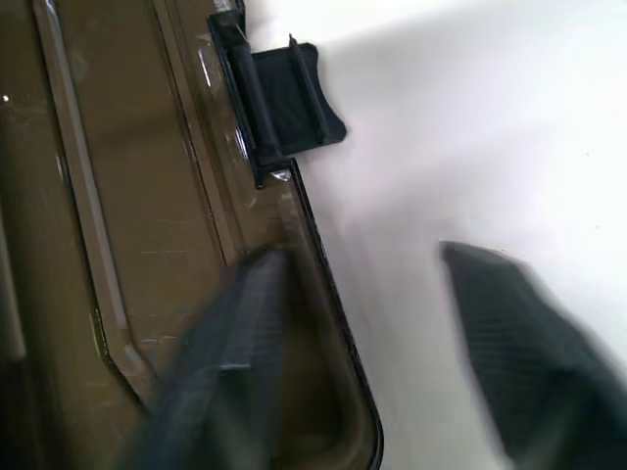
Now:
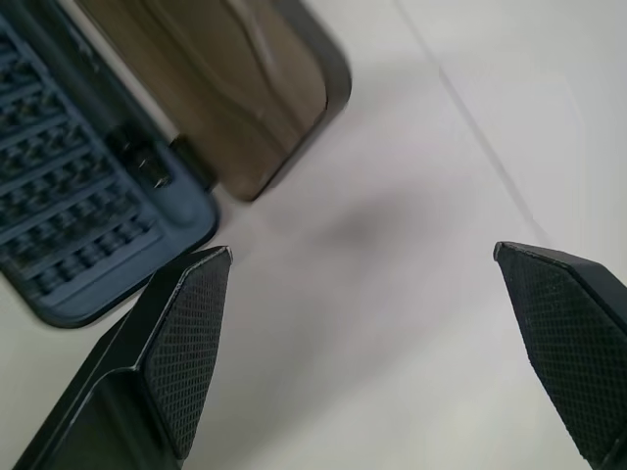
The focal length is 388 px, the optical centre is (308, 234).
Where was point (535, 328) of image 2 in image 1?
on the gripper
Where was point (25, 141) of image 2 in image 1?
out of view
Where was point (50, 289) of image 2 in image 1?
out of view
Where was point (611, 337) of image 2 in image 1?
on the gripper
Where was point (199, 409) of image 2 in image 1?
on the gripper
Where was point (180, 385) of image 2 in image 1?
on the gripper
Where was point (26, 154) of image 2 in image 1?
out of view
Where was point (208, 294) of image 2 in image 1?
on the gripper
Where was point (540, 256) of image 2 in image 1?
on the gripper
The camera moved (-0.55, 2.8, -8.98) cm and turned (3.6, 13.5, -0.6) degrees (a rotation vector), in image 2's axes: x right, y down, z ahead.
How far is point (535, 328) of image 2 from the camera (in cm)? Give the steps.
Same point in image 1: it moves with the camera, so can't triangulate
Depth ~ 8.4 cm
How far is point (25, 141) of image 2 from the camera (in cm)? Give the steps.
Same point in image 1: out of view, so can't triangulate
Depth ~ 15.7 cm
